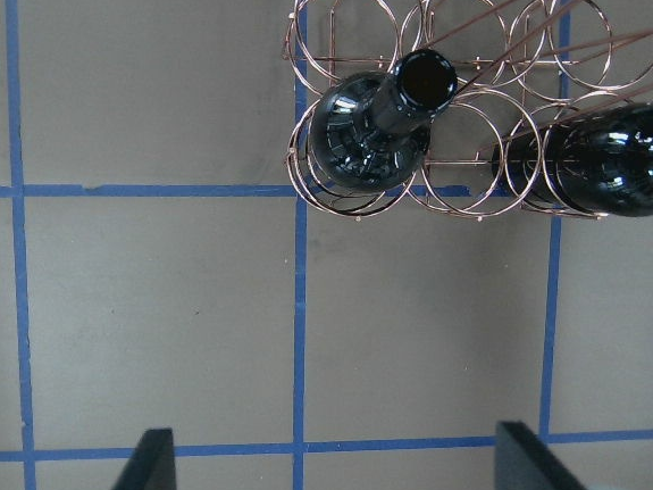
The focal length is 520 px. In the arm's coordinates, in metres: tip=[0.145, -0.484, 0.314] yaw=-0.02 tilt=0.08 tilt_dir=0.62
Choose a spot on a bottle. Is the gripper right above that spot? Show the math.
Bottle: at (371, 122)
Spot straight below the gripper: (285, 291)
Offset right in the picture: about 0.038 m
Offset up in the picture: about 0.115 m
Picture right, in the arm's axes = (cos(yaw), sin(yaw)) = (cos(-0.02), sin(-0.02)) = (1.000, -0.020)
Picture up, in the arm's axes = (-sin(yaw), cos(yaw)) = (0.020, 1.000)
Move = offset right * picture right + offset up * picture up = 0.038 * (1.000, -0.020) + 0.115 * (0.020, 1.000) = (0.040, 0.114) m
Goal = tip + move = (0.145, -0.484) + (0.040, 0.114) = (0.185, -0.370) m
Length of the move = sqrt(0.040^2 + 0.114^2) = 0.121 m
Lined up (within 0.02 m)? 0.121 >= 0.02, so no
